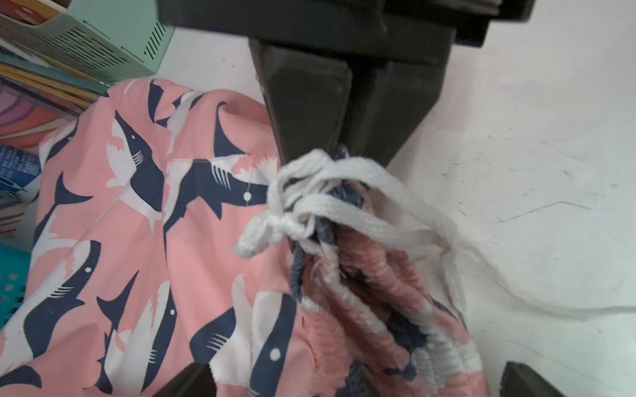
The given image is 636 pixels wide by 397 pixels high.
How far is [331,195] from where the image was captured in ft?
0.292

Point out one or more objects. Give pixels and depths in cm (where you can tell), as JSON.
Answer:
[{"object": "drawstring", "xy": [318, 193], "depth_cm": 8.9}, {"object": "bunched waistband", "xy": [389, 318]}]

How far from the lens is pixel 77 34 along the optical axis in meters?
0.371

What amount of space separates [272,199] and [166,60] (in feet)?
1.248

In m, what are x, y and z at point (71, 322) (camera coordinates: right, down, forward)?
(-0.215, 0.104, 0.299)

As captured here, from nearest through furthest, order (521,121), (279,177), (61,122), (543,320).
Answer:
(279,177), (543,320), (521,121), (61,122)

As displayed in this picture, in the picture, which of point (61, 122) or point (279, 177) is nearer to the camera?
point (279, 177)

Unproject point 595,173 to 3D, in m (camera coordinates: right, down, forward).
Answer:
(0.121, -0.010, 0.120)

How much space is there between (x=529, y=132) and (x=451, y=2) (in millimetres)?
95

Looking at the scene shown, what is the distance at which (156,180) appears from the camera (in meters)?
0.318

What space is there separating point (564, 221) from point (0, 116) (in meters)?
0.686

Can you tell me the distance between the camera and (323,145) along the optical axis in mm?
93

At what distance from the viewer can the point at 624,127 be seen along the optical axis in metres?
0.120

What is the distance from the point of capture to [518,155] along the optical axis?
5.53 inches

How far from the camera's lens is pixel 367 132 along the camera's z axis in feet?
0.318

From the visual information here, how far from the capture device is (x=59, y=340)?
28.9 cm

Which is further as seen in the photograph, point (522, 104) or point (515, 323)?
point (522, 104)

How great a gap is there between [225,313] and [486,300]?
0.415 feet
